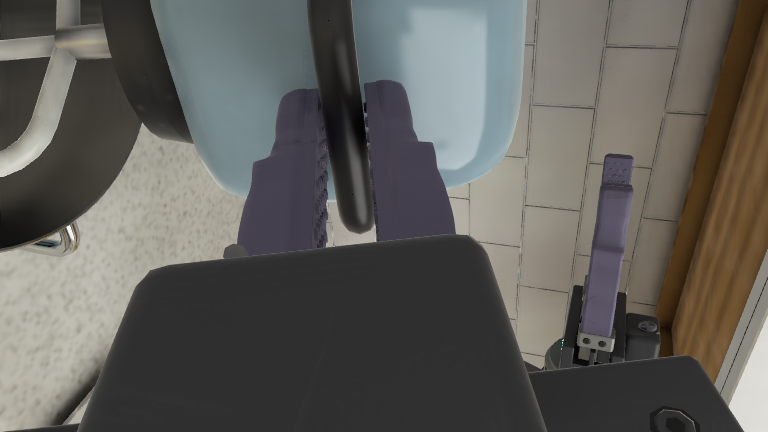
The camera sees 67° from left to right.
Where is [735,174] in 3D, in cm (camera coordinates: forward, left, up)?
(61.2, -37.1, 4.4)

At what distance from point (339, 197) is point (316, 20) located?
5.0 cm

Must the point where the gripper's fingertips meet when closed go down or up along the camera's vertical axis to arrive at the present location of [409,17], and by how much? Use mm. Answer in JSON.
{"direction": "up", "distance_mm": 27}

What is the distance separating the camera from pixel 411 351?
0.134ft

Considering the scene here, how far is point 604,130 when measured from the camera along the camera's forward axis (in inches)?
28.15

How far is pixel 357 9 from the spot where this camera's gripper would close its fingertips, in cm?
2.9

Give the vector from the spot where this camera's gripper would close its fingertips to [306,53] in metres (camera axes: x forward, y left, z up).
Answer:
(0.005, 0.012, 0.018)

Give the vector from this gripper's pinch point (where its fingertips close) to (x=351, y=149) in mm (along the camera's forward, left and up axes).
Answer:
(-12, -2, -12)

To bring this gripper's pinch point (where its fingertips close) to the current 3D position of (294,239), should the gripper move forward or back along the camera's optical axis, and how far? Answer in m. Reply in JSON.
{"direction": "back", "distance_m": 0.060}

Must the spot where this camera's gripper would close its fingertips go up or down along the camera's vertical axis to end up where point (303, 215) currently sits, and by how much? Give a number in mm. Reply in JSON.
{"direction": "down", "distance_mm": 30}

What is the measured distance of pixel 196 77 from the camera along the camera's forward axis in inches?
7.06

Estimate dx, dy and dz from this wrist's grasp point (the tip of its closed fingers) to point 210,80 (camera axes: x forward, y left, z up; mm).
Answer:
(13, 42, 12)

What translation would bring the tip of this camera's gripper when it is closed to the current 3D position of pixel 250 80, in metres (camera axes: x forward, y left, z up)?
(0.011, 0.030, 0.012)

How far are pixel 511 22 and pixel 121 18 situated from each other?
0.419 feet

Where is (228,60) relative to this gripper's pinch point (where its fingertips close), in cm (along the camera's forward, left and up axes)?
(0.8, 3.6, 1.7)

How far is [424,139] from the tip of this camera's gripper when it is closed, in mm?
34

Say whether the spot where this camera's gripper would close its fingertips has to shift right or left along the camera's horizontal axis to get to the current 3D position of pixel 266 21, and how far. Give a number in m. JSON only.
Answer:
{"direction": "left", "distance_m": 0.023}

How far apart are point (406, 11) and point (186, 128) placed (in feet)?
0.330

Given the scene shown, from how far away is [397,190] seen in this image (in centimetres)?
11.4

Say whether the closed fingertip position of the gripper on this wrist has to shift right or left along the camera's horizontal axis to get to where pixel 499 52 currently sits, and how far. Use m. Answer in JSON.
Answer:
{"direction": "right", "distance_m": 0.047}
